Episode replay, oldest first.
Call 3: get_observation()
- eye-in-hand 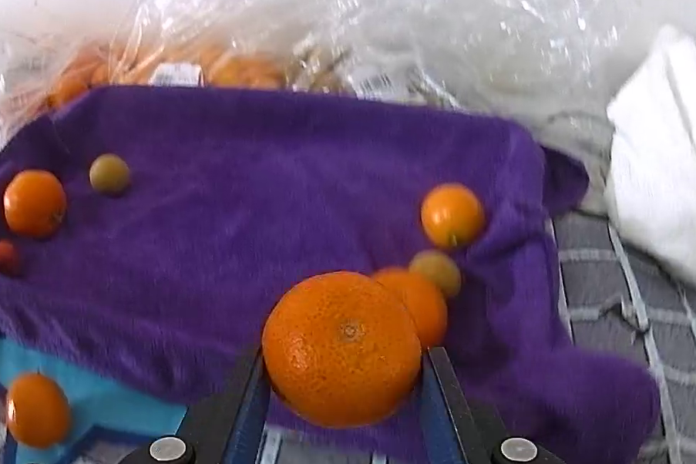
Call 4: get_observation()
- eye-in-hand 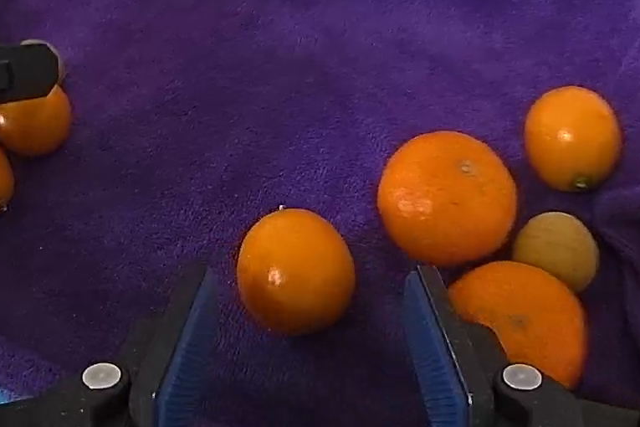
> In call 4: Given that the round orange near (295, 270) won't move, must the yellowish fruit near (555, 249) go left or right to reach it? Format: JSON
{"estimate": "left"}
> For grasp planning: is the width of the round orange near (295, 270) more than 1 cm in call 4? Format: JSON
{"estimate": true}
